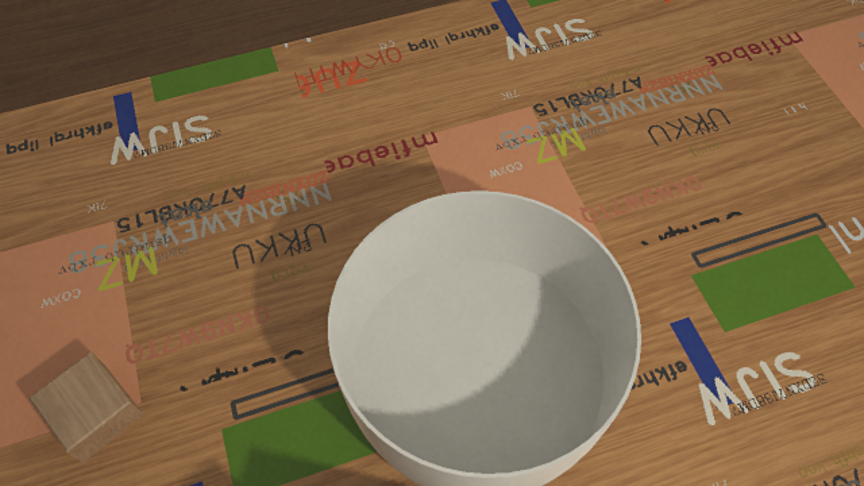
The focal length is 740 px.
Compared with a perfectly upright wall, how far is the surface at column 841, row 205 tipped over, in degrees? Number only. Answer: 90
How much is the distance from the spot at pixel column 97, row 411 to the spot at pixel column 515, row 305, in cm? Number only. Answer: 26.9
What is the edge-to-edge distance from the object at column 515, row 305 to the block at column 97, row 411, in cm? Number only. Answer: 12.9
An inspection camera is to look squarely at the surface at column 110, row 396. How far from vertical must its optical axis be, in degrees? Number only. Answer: 0
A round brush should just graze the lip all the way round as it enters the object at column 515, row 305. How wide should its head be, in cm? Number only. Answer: 17.0
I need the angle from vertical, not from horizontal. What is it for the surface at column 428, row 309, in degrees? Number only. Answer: 90
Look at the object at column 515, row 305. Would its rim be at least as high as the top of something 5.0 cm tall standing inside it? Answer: yes
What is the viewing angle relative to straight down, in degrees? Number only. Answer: 31
